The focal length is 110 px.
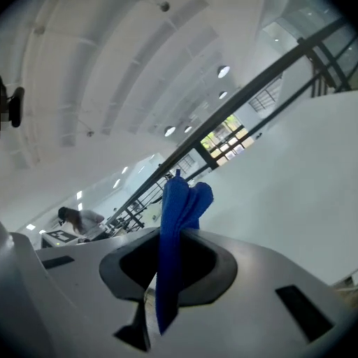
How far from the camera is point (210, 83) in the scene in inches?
164.88

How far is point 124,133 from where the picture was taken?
393.4 centimetres

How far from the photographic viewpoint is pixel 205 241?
0.074 meters

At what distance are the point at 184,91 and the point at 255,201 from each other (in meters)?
5.707

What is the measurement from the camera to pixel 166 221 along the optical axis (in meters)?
0.095

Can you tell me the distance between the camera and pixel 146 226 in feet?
1.968

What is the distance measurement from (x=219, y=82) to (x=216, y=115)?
6.097 m

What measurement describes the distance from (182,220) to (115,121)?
172.62 inches

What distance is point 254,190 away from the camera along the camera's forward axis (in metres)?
0.246

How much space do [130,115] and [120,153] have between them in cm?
155.9

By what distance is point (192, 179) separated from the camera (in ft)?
2.892

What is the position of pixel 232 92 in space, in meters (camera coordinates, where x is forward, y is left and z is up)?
(4.500, -3.019, 4.740)

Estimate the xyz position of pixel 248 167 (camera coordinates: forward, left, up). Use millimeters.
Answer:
(359, -261, 42)

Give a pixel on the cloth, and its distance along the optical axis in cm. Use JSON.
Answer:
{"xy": [175, 209], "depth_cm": 9.8}

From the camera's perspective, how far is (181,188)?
0.104m

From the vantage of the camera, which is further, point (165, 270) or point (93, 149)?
point (93, 149)

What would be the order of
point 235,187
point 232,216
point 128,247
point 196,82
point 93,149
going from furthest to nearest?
1. point 196,82
2. point 93,149
3. point 235,187
4. point 232,216
5. point 128,247

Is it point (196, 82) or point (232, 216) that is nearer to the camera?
point (232, 216)
